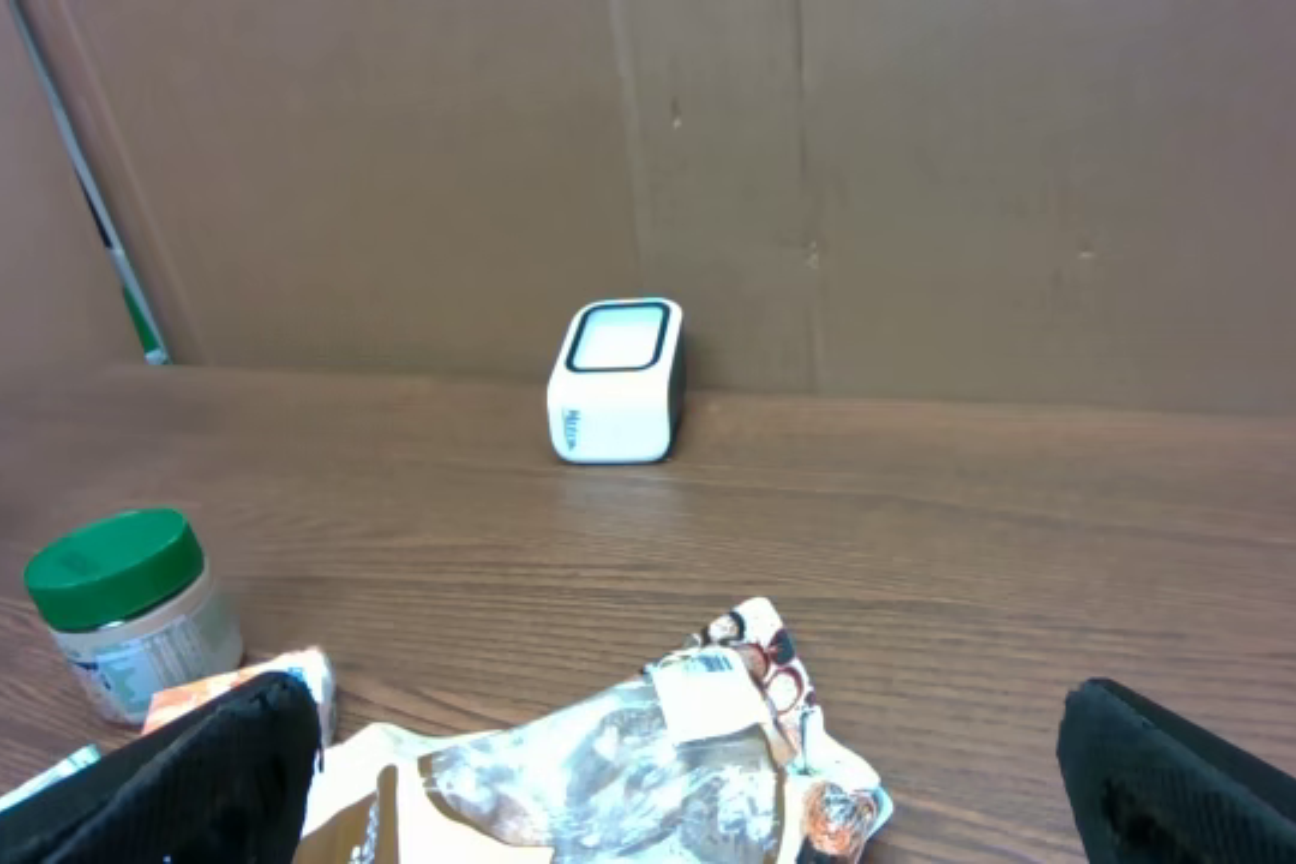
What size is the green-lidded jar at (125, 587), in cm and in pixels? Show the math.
Real span ≈ 8.9 cm
Edge pixels: (89, 526), (182, 683)
Span in pixels = √((182 - 89)² + (683 - 526)²) = 182 px
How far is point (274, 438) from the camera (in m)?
0.687
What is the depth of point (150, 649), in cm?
35.2
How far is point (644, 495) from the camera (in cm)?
52.5
